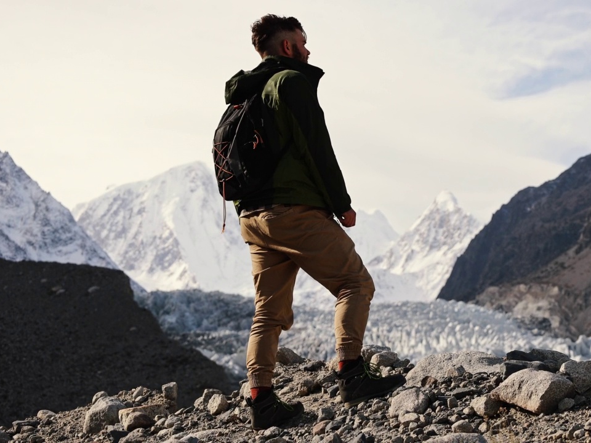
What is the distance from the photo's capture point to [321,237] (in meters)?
4.17

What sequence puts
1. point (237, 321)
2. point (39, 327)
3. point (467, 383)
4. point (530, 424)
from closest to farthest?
point (530, 424)
point (467, 383)
point (39, 327)
point (237, 321)

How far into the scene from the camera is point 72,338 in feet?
69.6

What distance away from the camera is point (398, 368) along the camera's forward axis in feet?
19.0

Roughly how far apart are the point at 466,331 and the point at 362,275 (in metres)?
31.2

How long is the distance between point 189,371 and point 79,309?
4891mm

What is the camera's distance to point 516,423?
13.0 feet

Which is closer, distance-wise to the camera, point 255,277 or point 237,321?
point 255,277

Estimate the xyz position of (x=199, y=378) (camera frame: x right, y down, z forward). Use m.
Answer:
(-2.40, 3.95, 19.69)

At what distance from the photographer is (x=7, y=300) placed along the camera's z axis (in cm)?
2246

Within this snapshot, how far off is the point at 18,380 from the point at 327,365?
13148 mm

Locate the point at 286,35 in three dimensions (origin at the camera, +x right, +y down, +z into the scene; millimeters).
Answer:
(-49, -1030, 4342)

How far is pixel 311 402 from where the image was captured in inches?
205

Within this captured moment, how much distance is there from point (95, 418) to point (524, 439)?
11.6ft

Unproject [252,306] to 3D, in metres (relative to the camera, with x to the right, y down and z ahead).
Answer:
(-2.07, 4.07, 37.42)

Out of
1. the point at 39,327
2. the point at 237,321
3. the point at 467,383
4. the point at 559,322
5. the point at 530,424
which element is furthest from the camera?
the point at 559,322

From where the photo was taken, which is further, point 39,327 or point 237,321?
point 237,321

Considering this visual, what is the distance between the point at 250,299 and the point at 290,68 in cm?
3584

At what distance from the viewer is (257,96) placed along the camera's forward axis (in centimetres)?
422

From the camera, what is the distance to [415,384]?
499cm

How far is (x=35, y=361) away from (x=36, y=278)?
6646 millimetres

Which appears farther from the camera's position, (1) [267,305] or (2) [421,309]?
(2) [421,309]

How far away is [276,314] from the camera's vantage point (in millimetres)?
4374
